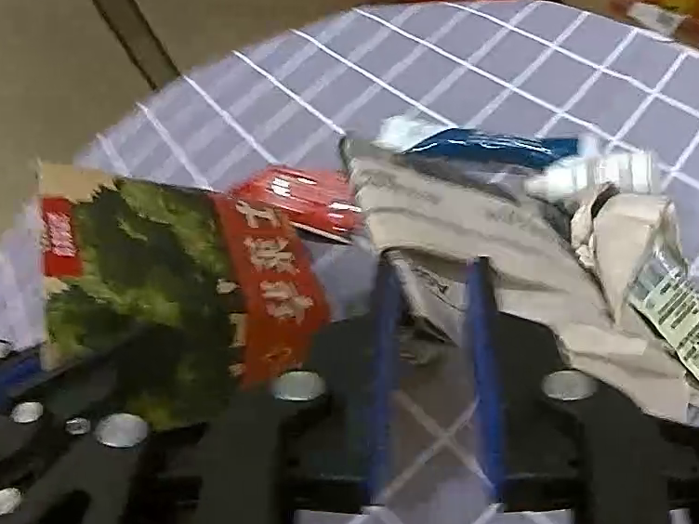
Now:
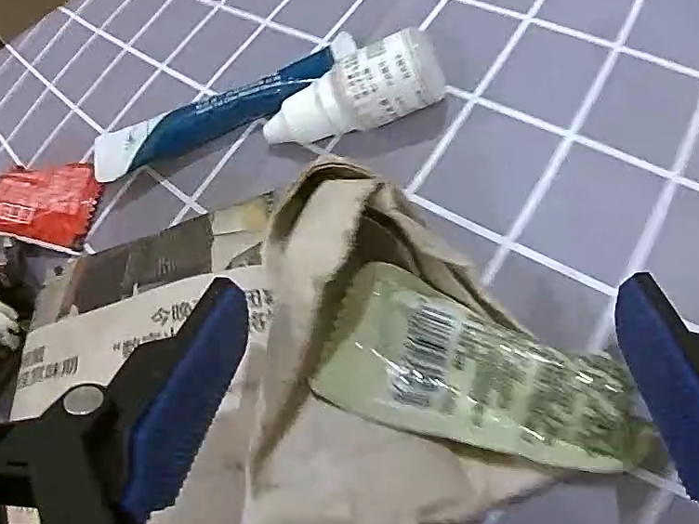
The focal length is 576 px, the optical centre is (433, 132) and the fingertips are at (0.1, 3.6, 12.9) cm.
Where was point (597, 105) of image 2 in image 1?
out of view
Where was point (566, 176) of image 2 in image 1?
out of view
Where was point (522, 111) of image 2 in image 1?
out of view
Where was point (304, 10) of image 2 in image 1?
[544, 86]
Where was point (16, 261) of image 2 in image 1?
[297, 240]
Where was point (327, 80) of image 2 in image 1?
[583, 165]
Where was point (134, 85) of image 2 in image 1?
[387, 116]
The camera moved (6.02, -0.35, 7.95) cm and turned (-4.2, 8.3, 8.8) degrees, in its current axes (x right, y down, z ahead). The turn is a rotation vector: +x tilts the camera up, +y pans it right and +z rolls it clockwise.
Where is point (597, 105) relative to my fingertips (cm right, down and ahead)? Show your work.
In image 1: out of view, so can't triangulate
Estimated depth: about 17.1 cm
Right of the camera = (x - centre x) * depth / focal length = (597 - 433) * 17.1 / 576 = 4.9 cm
Down from the camera = (y - centre y) * depth / focal length = (105 - 132) * 17.1 / 576 = -0.8 cm
From the fingertips = (right, down, depth) - fingertips = (4.9, -0.8, 17.1) - (0.1, 3.6, 12.9) = (4.8, -4.4, 4.2) cm
Between the fingers? no
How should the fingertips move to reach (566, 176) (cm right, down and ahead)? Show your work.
In image 1: out of view, so can't triangulate
Estimated depth: about 15.9 cm
Right of the camera: about 3.8 cm
Down from the camera: about 1.3 cm
From the fingertips = (right, down, depth) - fingertips = (3.8, 1.3, 15.9) - (0.1, 3.6, 12.9) = (3.7, -2.3, 3.0) cm
Between the fingers? no
